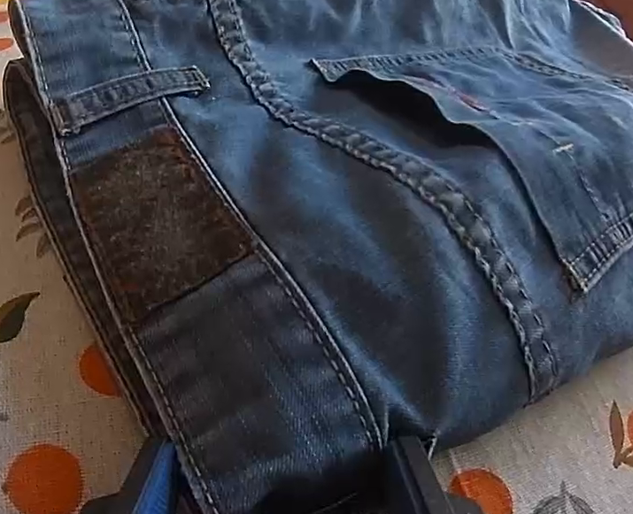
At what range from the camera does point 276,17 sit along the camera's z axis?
0.745 ft

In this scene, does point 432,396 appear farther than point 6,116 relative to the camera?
No

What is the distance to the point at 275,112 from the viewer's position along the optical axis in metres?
0.19

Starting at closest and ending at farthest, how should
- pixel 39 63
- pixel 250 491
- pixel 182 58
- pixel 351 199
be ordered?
1. pixel 250 491
2. pixel 351 199
3. pixel 39 63
4. pixel 182 58

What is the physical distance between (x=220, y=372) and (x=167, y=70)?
128 millimetres

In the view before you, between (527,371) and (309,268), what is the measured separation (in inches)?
2.64

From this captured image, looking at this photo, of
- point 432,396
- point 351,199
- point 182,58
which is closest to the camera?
point 432,396

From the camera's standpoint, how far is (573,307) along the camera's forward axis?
15.2cm

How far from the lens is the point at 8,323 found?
0.14m

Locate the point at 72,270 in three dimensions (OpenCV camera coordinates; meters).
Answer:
(-0.075, 0.003, 0.156)

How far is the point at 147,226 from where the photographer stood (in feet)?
0.48

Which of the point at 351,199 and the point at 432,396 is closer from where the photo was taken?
the point at 432,396

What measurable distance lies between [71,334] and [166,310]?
3.5 cm

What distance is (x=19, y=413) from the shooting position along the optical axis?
12.1cm

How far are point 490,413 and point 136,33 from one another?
0.19 metres

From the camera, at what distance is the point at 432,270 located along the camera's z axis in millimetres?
138

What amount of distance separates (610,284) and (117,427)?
15.6cm

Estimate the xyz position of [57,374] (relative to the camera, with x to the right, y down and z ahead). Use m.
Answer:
(-0.069, 0.030, 0.131)

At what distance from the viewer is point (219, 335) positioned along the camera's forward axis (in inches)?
4.85

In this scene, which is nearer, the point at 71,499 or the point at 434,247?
the point at 71,499

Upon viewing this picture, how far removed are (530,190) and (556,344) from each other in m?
0.05

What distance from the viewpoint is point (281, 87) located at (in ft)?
0.67

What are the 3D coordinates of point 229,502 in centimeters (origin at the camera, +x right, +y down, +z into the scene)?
(-1.8, 5.0, 10.3)
